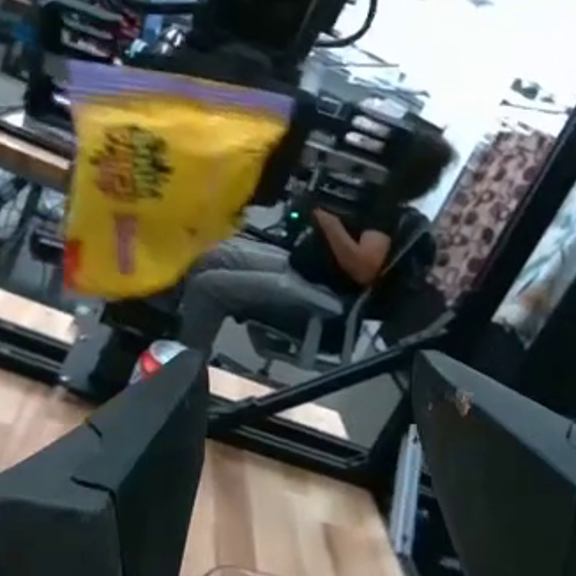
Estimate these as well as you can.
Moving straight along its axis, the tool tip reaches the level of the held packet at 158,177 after 93 millimeters.
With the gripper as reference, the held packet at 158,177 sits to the left.
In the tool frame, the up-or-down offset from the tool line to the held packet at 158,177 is 23 millimeters up.
